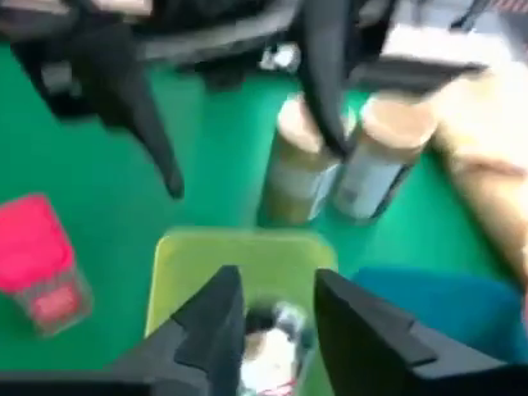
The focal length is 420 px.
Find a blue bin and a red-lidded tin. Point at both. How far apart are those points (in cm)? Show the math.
Blue bin: at (464, 305), depth ≈ 33.0 cm
Red-lidded tin: at (23, 237), depth ≈ 26.4 cm
Gap in the image plane ≈ 32.2 cm
Depth gap = 33.0 − 26.4 = 6.6 cm
Straight-line distance = √(gap in the image plane² + depth gap²) = √(32.2² + 6.6²) = 32.9 cm
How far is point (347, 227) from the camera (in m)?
0.401
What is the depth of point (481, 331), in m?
0.334
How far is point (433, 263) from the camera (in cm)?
38.4
